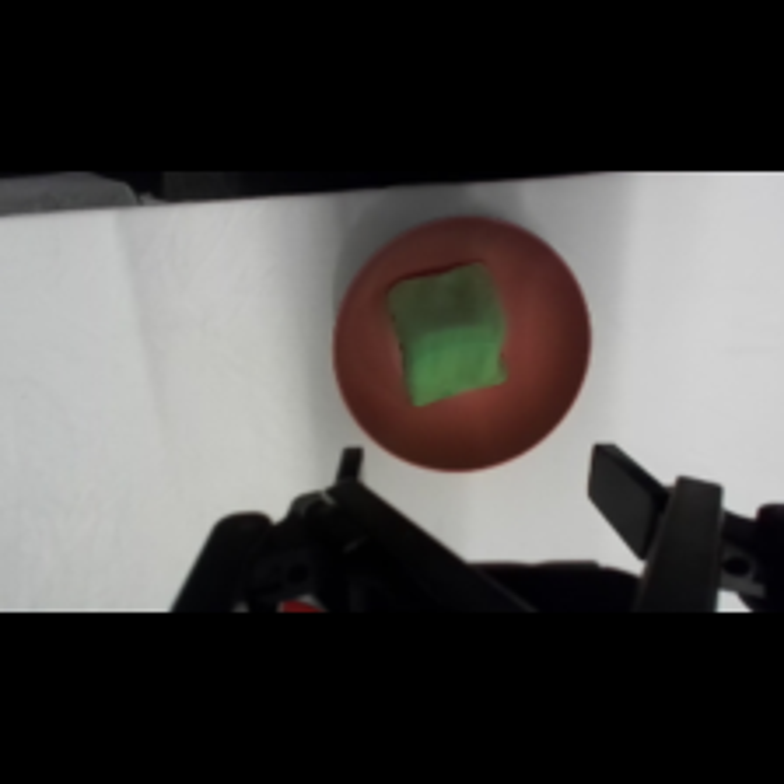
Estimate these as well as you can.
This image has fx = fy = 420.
The true width of the green triangle at pixel (449, 337) is 3.0 in.
The depth of the green triangle at pixel (449, 337) is 11.5 in.
From the viewpoint of this photo, the pink bowl at pixel (547, 414) is 12.1 in away.
Taking depth into account, the green triangle at pixel (449, 337) and the pink bowl at pixel (547, 414) are 3.6 in apart.
